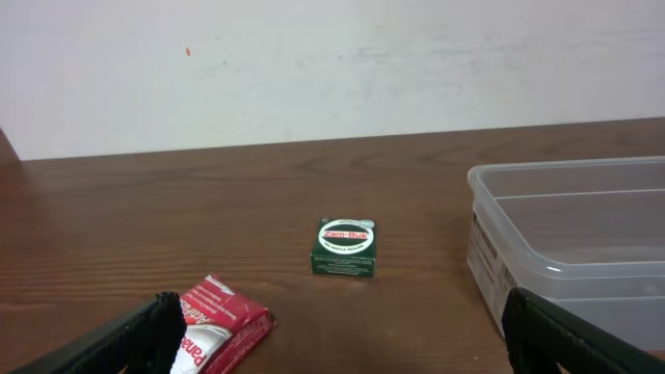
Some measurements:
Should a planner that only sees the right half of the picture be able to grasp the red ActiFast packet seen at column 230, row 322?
no

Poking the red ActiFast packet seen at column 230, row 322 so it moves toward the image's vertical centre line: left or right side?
left

